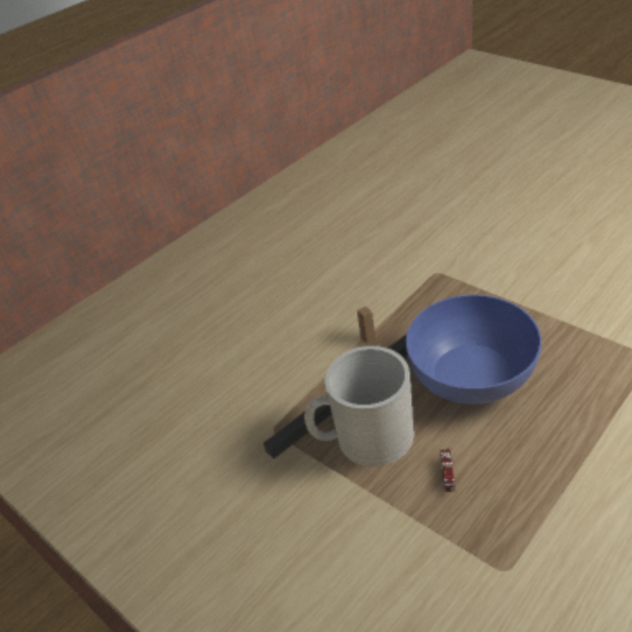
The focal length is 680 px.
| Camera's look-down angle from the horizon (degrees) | 41 |
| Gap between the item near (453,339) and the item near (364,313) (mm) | 67 |
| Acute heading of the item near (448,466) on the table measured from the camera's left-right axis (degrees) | 89 |
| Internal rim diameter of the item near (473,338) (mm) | 162 |
